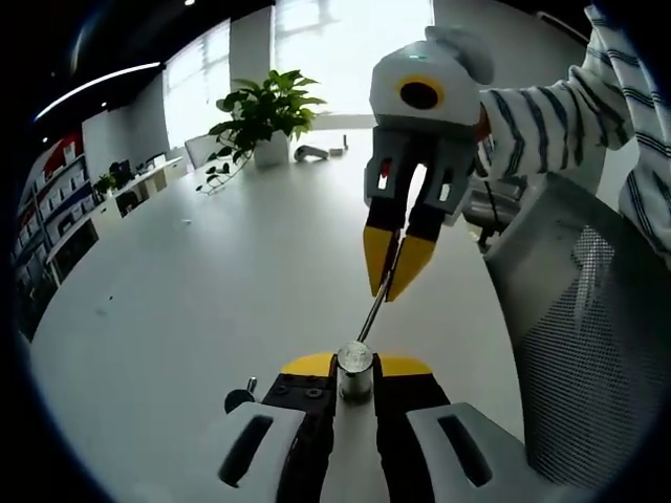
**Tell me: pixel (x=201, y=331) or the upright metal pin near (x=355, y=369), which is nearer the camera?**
the upright metal pin near (x=355, y=369)

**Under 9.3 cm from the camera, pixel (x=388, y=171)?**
no

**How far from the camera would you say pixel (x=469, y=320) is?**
19.7 cm

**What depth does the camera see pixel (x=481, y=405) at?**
12.7 cm

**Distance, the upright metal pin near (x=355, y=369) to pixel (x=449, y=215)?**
11.1 cm

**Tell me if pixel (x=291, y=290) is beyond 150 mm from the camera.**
yes

